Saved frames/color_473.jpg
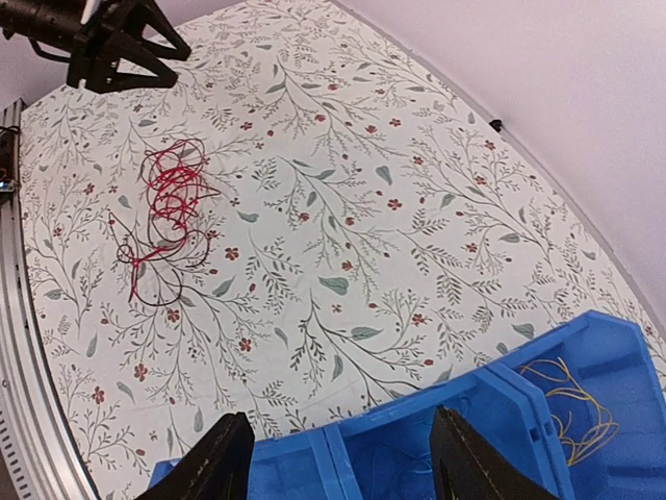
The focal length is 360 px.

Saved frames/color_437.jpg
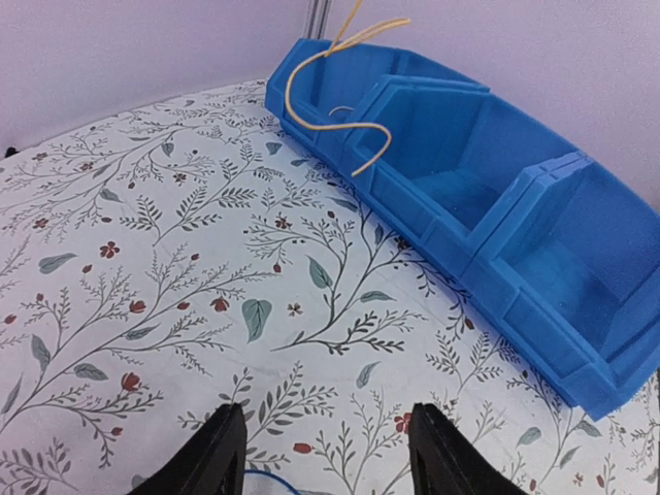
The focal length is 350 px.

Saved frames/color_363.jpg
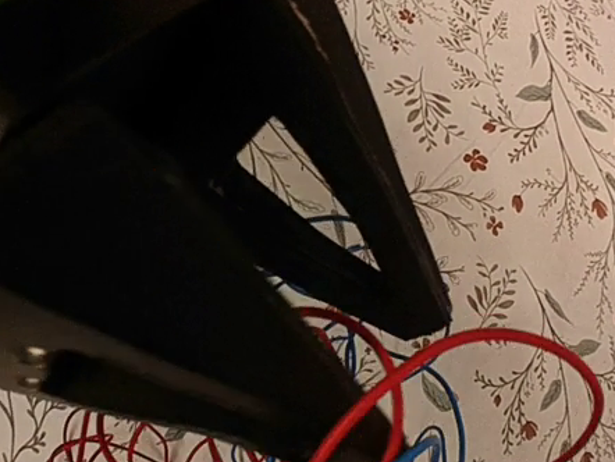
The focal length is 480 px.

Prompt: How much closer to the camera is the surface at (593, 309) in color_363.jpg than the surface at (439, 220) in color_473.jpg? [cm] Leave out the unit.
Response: 14.1

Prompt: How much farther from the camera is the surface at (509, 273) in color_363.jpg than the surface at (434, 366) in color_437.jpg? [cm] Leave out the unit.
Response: 6.0

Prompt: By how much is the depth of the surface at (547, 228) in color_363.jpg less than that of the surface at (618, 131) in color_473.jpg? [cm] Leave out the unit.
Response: 4.7

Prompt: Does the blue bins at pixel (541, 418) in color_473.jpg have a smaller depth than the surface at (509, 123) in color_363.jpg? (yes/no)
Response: Yes

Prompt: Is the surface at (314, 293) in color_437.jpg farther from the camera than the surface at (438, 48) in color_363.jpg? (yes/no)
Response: No

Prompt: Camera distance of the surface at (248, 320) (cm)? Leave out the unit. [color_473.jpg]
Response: 35.7

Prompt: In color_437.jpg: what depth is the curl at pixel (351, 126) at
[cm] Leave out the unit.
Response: 30.0

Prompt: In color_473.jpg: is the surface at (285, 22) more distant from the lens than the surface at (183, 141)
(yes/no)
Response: Yes

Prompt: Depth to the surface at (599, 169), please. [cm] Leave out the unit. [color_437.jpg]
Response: 30.3

